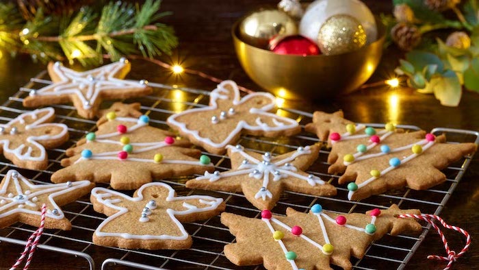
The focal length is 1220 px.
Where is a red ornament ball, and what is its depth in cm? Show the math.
Location: (295, 46)
Edges: (269, 44), (319, 48)
Size in pixels = √((319 − 269)² + (48 − 44)²) = 50 px
True size ≈ 4.5 cm
Depth = focal length × true size / size in pixels = 1220 × 4.5 / 50 = 109.8 cm
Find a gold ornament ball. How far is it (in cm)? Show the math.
Location: (265, 27)
Edges: (239, 33), (294, 21)
Size in pixels = √((294 − 239)² + (33 − 21)²) = 56 px
True size ≈ 5.3 cm
Depth = focal length × true size / size in pixels = 1220 × 5.3 / 56 = 115.5 cm
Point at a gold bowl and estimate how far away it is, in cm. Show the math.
Location: (308, 69)
Edges: (243, 68), (374, 69)
Size in pixels = √((374 − 243)² + (69 − 68)²) = 131 px
True size ≈ 12.1 cm
Depth = focal length × true size / size in pixels = 1220 × 12.1 / 131 = 112.7 cm
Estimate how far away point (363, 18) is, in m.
1.120
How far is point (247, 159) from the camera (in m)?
1.030
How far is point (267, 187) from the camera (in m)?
0.997
